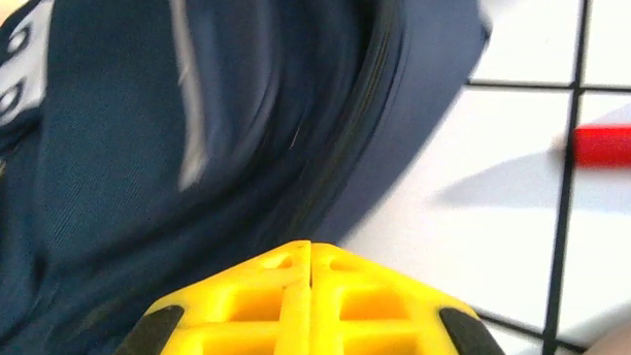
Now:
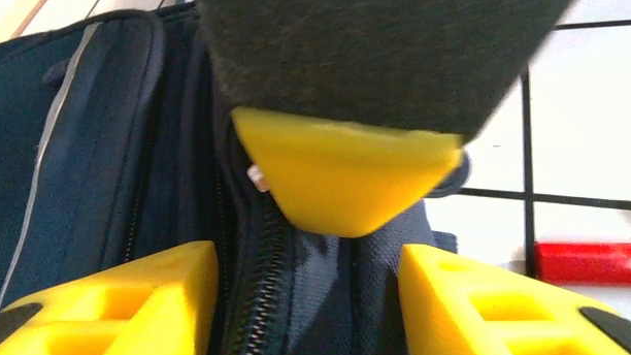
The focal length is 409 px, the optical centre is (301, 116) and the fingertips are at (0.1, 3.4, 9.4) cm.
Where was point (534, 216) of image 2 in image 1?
[581, 105]
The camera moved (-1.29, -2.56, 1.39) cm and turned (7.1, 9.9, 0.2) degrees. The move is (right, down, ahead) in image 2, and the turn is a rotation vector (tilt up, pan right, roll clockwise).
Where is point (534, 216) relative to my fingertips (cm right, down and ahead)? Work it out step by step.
Match in image 1: (581, 105)
Lens distortion: small
Corrected for the turn = (581, 105) rotated by (-7.1, -9.9, -0.2) degrees = (488, 154)
Shift in y = 154 - 216 = -62 px
Pixels from centre = 154 - 116 = 38 px
Depth = (focal length * move down - pixels from centre * move ahead) / shift = (409 * (-2.56) - 38 * 1.39) / (-62) = (-1047.04 - 52.82) / (-62) = -1099.86 / (-62) = 17.7 cm
Right of the camera = (x - centre x) * depth / focal length = (534 - 301) * 17.7 / 409 = 10.1 cm
Down from the camera = (y - centre y) * depth / focal length = (216 - 116) * 17.7 / 409 = 4.3 cm
Offset = (right, down, depth) - fingertips = (10.1, 4.3, 17.7) - (0.1, 3.4, 9.4) = (10.0, 0.9, 8.3) cm
Would the fingertips close on that exact spot? no
